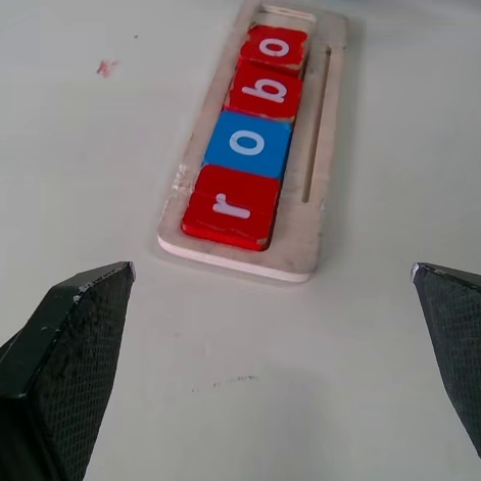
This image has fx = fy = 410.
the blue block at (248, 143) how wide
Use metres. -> 0.030 m
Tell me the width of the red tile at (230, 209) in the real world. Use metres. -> 0.030 m
